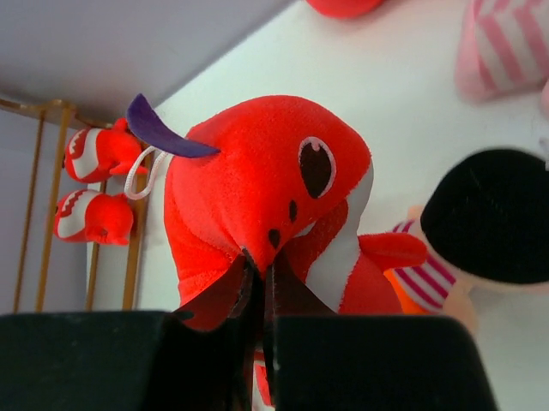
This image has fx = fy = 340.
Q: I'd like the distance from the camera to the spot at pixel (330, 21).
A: 44 cm or so.
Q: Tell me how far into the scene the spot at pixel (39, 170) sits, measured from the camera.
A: It's about 66 cm away.
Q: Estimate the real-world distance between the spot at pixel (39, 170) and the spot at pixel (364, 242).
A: It's about 71 cm.
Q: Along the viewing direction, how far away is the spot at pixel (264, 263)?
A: About 11 cm.
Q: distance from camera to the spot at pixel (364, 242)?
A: The camera is 17 cm from the spot at pixel (364, 242).
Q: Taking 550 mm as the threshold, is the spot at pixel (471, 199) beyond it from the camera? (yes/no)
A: No.
